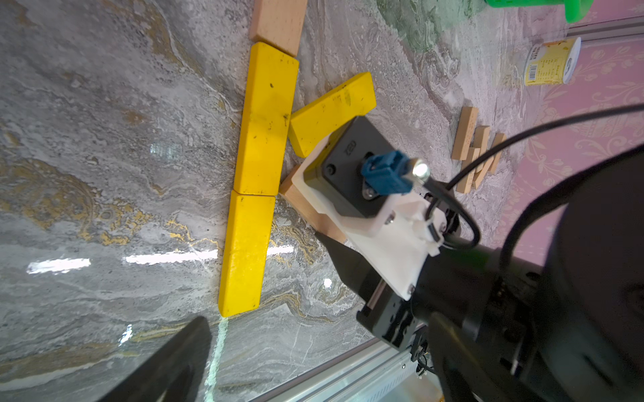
**Question:** do i go right to grab the wood block at (277, 22)?
**Answer:** no

**Question:** how far from the slanted yellow block at (330, 112) are the gripper tips right now
I need it in metres.
**Answer:** roughly 0.144 m

**Question:** Compute the distance along the gripper's forward axis from the finger tips to the wood block at (277, 22). I need it in metres.
**Answer:** 0.108 m more.

